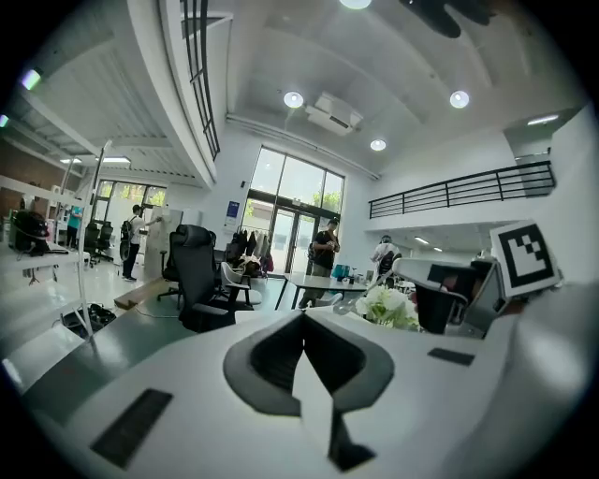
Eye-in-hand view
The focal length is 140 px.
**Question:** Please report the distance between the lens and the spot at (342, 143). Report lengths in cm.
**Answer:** Looks like 485.4 cm.

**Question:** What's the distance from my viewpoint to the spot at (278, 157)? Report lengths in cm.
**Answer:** 447.1 cm.

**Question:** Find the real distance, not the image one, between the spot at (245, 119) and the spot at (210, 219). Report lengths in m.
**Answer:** About 3.217 m apart.

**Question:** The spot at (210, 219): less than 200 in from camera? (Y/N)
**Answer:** Y

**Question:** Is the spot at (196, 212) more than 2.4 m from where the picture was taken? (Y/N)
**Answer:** Y

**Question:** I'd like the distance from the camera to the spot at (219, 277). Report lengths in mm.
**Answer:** 1945 mm.

